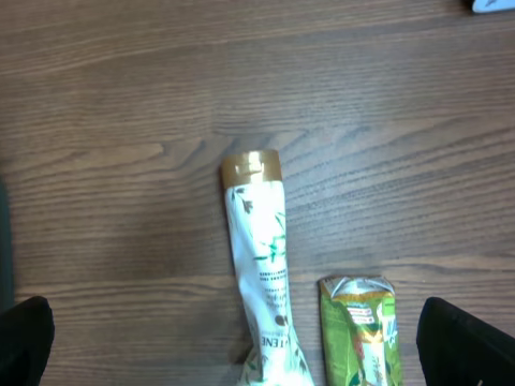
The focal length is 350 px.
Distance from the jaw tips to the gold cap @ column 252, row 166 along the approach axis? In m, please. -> 0.179 m
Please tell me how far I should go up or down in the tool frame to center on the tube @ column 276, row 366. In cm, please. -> 14.7 cm down
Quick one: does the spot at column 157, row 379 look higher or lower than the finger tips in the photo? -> lower
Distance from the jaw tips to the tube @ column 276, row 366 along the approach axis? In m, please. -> 0.098 m
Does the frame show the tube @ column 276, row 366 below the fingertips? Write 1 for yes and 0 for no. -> 1
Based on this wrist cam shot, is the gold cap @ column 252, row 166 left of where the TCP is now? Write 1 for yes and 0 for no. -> 0
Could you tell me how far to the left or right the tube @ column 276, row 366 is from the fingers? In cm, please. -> 3.5 cm to the right
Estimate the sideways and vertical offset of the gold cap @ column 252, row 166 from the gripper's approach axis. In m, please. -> 0.019 m to the right; 0.027 m down
